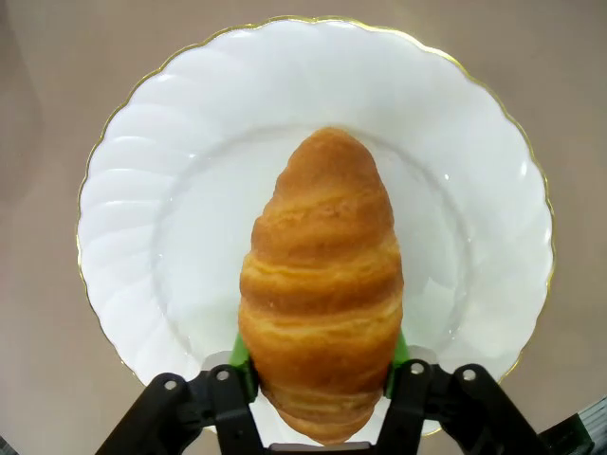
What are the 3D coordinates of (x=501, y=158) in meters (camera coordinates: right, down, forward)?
(0.074, -0.028, 0.111)

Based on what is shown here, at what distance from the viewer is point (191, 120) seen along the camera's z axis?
0.393 ft

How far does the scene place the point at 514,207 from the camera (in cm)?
11.8

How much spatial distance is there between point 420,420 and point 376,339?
3.3cm

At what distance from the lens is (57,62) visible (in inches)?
4.88

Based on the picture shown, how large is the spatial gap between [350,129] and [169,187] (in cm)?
7.5

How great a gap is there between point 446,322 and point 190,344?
0.13 m

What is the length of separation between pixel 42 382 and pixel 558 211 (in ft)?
1.27

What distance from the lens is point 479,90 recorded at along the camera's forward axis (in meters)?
0.10

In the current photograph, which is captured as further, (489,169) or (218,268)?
(218,268)

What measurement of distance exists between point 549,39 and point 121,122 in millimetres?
182

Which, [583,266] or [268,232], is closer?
[268,232]

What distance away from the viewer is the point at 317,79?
110 millimetres

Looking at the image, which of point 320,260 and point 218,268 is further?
point 218,268

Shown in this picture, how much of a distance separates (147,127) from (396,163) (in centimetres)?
9.7

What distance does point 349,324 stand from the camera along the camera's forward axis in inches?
4.20

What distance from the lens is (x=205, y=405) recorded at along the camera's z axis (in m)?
0.10

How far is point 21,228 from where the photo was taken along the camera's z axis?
6.35 inches

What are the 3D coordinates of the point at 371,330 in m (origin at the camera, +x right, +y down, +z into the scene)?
(0.022, 0.031, 0.108)

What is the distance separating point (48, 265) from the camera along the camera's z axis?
168mm

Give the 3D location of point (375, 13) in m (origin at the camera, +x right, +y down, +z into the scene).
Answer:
(0.027, -0.084, 0.109)
